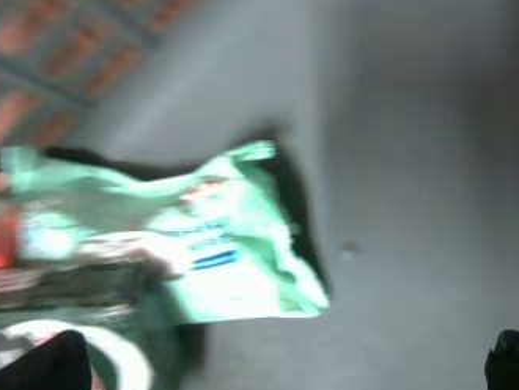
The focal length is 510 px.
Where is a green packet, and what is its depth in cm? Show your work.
Pixel: (202, 222)
Opposite edges: (19, 237), (290, 230)
Apparent size = √((290 − 19)² + (237 − 230)²) = 271 px
Real size ≈ 9.9 cm
Depth = focal length × real size / apparent size = 510 × 9.9 / 271 = 18.6 cm
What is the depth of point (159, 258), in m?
0.18
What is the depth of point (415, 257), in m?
0.20
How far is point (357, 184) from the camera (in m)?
0.21
